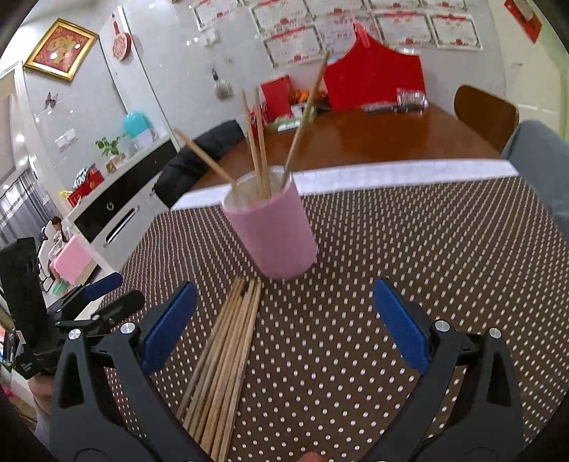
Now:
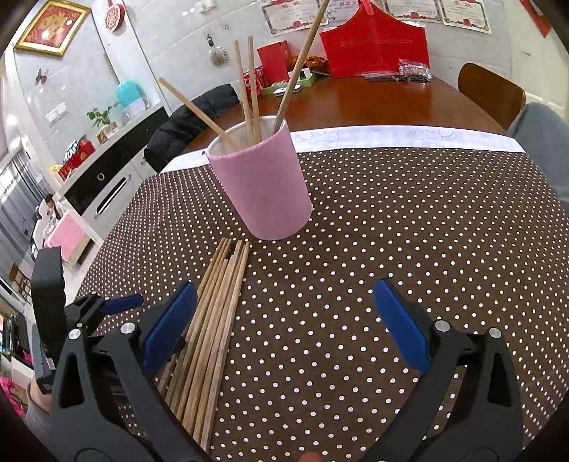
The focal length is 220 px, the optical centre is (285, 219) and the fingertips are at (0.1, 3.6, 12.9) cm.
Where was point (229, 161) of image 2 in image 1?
[243, 215]
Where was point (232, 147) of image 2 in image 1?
[243, 198]
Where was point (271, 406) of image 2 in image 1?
[283, 422]
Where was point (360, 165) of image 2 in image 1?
[360, 207]
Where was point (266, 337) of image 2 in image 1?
[278, 364]
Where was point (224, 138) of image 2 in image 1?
[236, 189]
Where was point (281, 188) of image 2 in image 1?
[289, 235]
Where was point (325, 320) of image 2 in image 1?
[330, 349]
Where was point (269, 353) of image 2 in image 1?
[281, 377]
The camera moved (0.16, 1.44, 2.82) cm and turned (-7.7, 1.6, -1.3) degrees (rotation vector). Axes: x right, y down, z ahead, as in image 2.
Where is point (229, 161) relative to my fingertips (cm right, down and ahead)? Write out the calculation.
Same point in image 1: (243, 215)
Lens distortion: too large to triangulate
Depth ≈ 16.7 cm
Right of the camera ≈ -4.5 cm
Down from the camera ≈ -4.6 cm
From the fingertips = (right, down, depth) - fingertips = (-4.5, -4.6, 16.7) - (0.1, 3.6, 12.9) = (-4.6, -8.2, 3.8) cm
Would the fingertips close on that exact spot? no
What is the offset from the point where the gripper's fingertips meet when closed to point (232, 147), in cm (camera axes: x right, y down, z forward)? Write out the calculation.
Same point in image 1: (243, 198)
Lens distortion: too large to triangulate
Depth ≈ 21.4 cm
Right of the camera ≈ -5.5 cm
Down from the camera ≈ -7.5 cm
From the fingertips = (right, down, depth) - fingertips = (-5.5, -7.5, 21.4) - (0.1, 3.6, 12.9) = (-5.6, -11.1, 8.5) cm
Would the fingertips close on that exact spot? no
